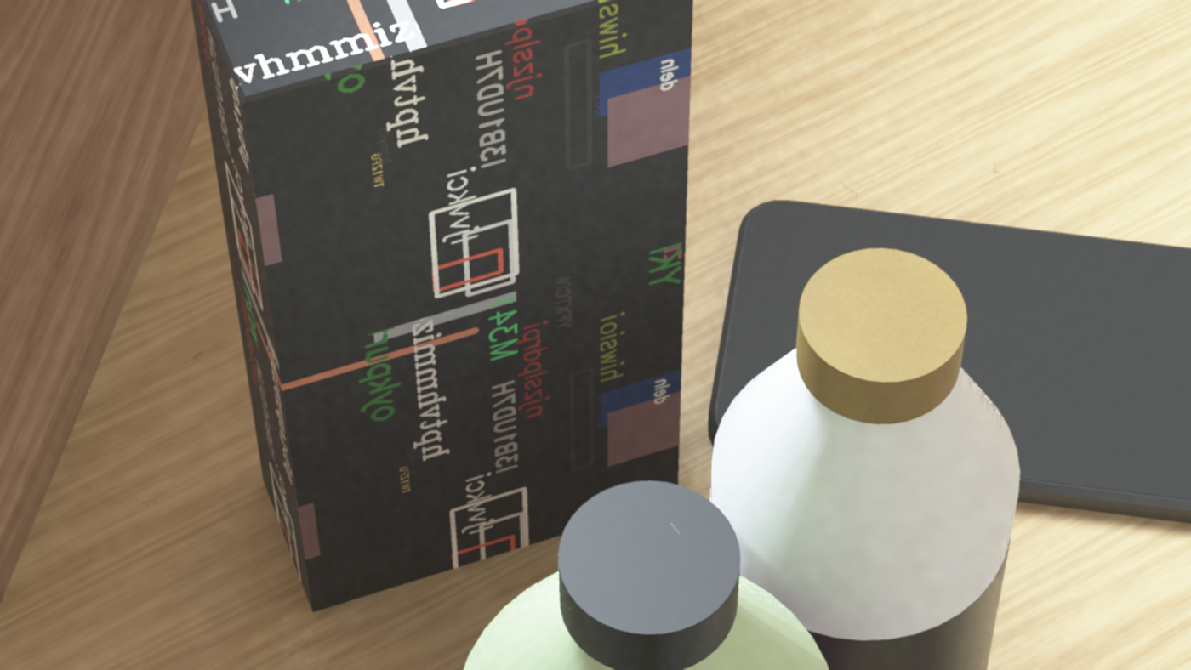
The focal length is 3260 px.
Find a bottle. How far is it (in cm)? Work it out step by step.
Position in the image: (874, 473)
Edges: (712, 459), (1017, 459)
Apparent size = 1017 - 712 = 305 px
Real size: about 5.8 cm
Depth = focal length * real size / apparent size = 3260 * 5.8 / 305 = 62.0 cm
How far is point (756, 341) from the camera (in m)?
0.77
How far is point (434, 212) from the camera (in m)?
0.63
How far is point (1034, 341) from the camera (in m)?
0.77
